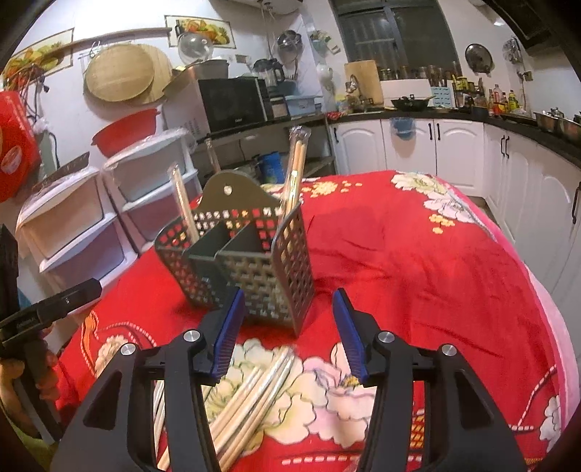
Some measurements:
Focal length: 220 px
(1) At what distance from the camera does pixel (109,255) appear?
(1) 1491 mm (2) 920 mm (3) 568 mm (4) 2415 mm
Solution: 3
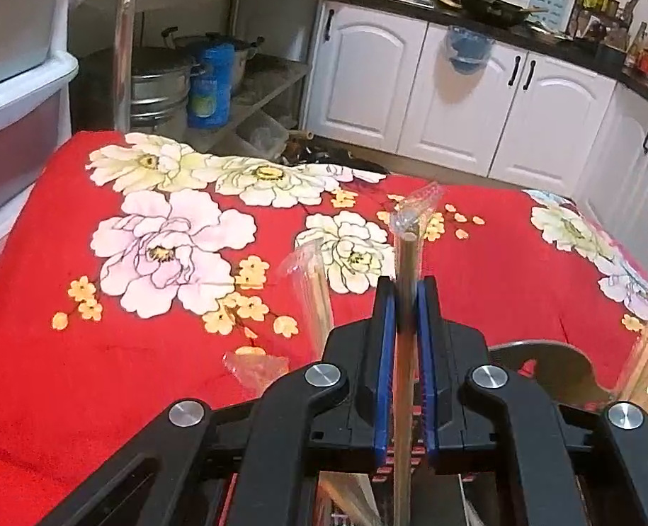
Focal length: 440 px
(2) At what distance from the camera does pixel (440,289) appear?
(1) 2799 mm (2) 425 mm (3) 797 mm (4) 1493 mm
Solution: 2
